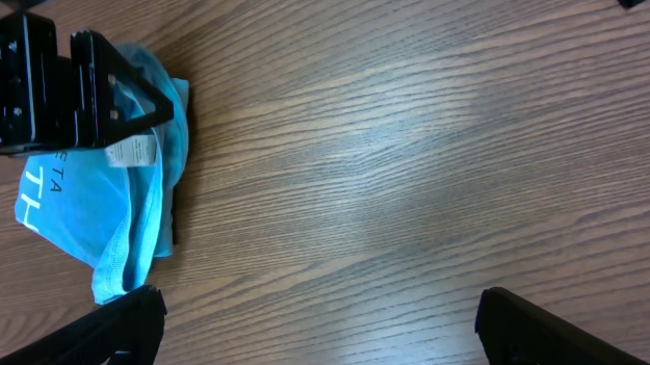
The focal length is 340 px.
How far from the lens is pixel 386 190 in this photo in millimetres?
308

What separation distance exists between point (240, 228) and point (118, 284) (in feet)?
0.385

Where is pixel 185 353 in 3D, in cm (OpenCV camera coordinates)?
(-14.9, 18.2, 35.6)

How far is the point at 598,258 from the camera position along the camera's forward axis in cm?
27.4

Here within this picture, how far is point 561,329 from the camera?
0.067 meters

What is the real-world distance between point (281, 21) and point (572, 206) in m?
0.305

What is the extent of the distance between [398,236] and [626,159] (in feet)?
0.620

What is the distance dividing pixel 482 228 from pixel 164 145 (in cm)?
29.4

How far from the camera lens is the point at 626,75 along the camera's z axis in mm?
267

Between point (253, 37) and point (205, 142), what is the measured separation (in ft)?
0.379

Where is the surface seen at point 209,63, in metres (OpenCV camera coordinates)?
(-0.118, -0.121, 0.341)

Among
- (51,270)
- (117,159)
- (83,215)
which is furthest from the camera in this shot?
(51,270)

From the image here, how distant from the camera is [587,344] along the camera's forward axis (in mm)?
62

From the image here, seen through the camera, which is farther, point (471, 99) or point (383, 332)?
point (383, 332)

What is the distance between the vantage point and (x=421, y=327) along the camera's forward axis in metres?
0.304

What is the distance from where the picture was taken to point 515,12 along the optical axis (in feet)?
0.924

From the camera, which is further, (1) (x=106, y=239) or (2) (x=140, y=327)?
(1) (x=106, y=239)

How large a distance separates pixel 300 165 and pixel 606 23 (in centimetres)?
27.7

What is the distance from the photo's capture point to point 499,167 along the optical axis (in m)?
0.288

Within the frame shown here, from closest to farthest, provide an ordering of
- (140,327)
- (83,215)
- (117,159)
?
(140,327) < (117,159) < (83,215)

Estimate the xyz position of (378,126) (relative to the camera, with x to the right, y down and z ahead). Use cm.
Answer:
(4.8, -5.1, 30.8)

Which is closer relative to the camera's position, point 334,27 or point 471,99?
point 471,99

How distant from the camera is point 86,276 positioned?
380mm
